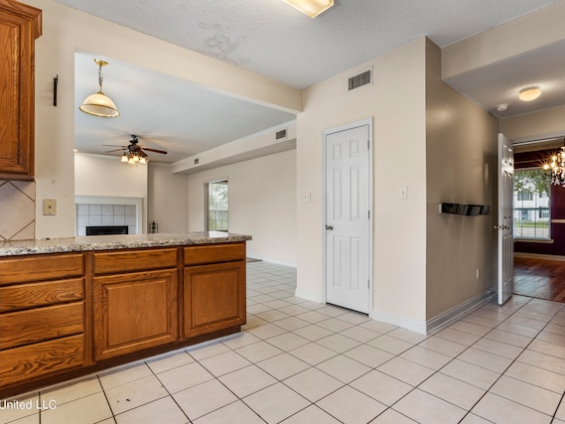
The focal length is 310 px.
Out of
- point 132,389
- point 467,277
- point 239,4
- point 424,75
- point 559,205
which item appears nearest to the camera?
point 132,389

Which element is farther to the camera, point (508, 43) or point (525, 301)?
point (525, 301)

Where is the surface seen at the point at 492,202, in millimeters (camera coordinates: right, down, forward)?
(2780, -132, 4100)

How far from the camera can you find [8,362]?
1.77 m

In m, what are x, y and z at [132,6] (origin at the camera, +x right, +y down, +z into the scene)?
(-1.14, -1.57, 2.40)

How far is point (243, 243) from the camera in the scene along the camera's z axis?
2830mm

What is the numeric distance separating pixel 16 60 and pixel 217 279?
1.96 meters

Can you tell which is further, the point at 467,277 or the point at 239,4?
the point at 467,277

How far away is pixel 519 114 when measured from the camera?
4.16 m

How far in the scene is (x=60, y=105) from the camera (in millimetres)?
2341

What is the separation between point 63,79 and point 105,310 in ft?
5.62

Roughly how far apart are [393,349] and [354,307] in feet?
3.04

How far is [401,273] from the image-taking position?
9.81 feet

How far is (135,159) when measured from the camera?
5850 millimetres

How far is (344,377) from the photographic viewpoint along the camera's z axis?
2051 mm

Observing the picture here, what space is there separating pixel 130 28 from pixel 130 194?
6.17 metres

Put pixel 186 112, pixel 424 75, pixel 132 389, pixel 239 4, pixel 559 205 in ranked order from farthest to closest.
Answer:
1. pixel 559 205
2. pixel 186 112
3. pixel 424 75
4. pixel 239 4
5. pixel 132 389

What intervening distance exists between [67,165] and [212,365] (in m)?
1.84

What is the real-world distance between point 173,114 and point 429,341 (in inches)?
179

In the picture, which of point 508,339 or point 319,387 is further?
point 508,339

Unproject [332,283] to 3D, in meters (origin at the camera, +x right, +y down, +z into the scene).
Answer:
(0.59, 0.84, 3.67)

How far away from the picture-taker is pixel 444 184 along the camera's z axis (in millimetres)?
3074

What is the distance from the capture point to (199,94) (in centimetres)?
408
